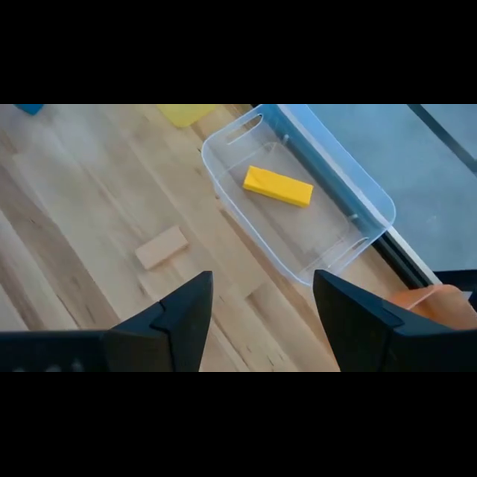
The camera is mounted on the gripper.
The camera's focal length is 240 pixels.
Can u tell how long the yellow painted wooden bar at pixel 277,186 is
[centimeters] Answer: 9.2 cm
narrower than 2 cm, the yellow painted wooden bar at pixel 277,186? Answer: no
